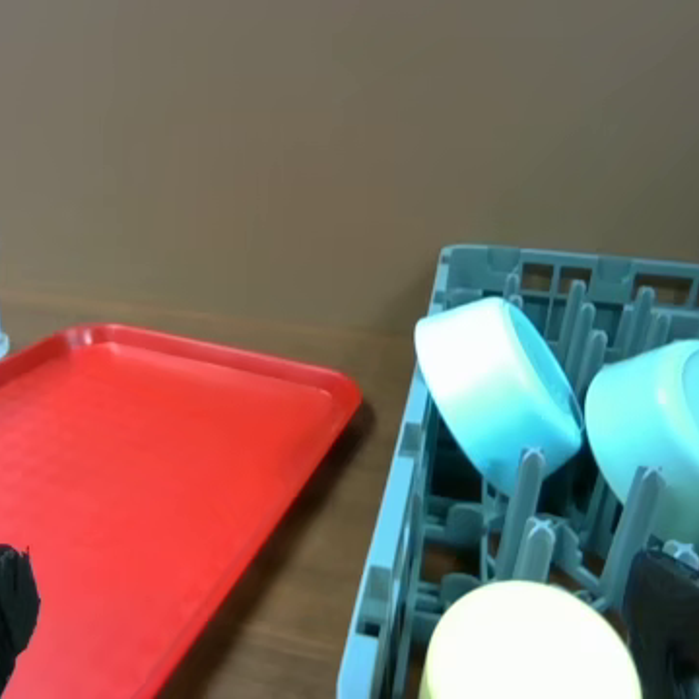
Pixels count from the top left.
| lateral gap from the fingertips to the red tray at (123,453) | 14.3 cm to the left. |
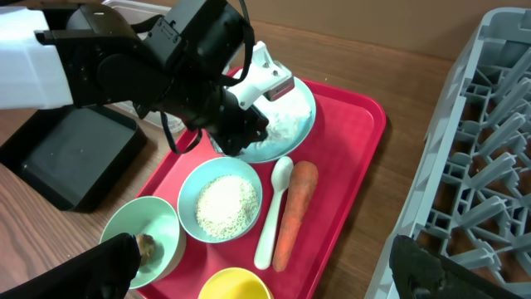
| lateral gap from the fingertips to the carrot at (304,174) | 5.4 cm to the right. |
